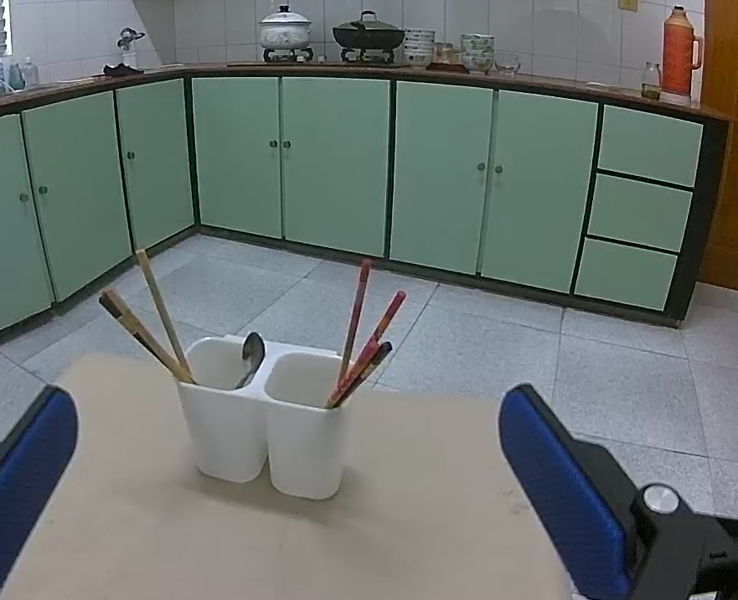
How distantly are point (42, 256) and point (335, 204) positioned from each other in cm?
112.5

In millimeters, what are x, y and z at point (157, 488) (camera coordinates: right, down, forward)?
(-194, 186, 439)

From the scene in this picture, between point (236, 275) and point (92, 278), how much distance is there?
1.862 ft

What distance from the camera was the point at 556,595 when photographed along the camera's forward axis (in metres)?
0.360

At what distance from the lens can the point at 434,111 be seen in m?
1.689

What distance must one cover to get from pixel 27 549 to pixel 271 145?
6.092 feet

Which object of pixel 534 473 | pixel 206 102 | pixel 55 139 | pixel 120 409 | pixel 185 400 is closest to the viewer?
pixel 534 473

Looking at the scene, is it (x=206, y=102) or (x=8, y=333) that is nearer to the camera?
(x=8, y=333)

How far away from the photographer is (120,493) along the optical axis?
0.425 m

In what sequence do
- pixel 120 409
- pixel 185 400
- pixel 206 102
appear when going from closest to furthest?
1. pixel 185 400
2. pixel 120 409
3. pixel 206 102

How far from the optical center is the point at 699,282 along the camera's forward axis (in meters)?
2.047

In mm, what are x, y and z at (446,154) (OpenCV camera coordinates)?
(280, -502, 1746)

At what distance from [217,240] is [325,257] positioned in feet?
1.768

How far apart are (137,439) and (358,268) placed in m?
1.620

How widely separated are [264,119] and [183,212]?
586 millimetres

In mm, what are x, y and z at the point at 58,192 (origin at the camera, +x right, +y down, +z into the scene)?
(-1040, -350, 1476)

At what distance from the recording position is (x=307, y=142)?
1920 mm

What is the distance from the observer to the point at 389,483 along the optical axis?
47.5cm

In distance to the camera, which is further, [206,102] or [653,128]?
[206,102]

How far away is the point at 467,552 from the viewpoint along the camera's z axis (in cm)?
40.5

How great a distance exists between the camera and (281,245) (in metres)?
2.212

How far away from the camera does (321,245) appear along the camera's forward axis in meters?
2.114

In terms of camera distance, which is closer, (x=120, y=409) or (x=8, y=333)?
(x=120, y=409)
